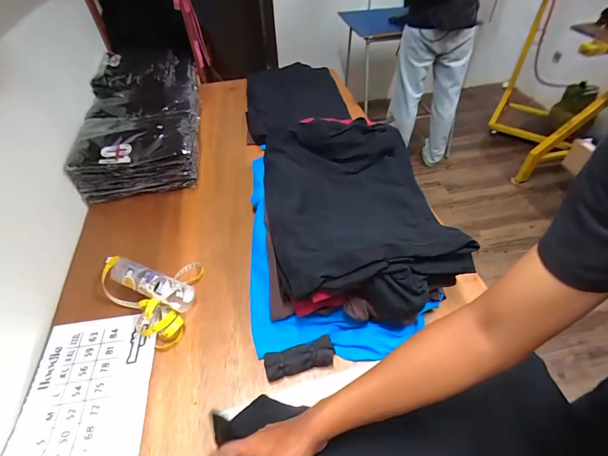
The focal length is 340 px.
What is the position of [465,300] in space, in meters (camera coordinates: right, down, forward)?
(0.344, 0.154, 0.713)

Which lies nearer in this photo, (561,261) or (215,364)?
(561,261)

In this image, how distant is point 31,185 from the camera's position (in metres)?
1.173

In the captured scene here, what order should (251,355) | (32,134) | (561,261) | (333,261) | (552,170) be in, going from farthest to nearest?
1. (552,170)
2. (32,134)
3. (251,355)
4. (333,261)
5. (561,261)

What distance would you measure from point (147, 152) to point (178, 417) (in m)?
0.635

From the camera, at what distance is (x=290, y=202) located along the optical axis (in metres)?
0.711

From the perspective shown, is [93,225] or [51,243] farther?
[51,243]

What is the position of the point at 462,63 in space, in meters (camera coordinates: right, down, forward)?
(0.929, -0.964, 1.965)

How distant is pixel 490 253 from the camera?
1.838 m

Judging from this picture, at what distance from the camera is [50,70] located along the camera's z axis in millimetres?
1009

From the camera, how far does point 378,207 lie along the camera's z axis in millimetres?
783

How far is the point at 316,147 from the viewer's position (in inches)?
33.94

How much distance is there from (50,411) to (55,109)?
3.021 ft

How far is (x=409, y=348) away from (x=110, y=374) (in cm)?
53.7

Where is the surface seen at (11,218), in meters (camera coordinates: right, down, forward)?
(-1.058, -0.035, 1.213)

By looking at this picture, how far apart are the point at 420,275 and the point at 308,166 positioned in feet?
1.325

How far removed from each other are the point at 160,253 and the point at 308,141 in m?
0.497

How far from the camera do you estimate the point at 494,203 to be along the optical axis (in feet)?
6.922

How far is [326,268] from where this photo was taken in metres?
0.572

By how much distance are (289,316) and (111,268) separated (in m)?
0.410

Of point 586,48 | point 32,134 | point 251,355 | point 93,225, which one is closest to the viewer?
point 251,355

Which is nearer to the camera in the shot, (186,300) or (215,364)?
(215,364)

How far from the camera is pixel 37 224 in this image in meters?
1.247
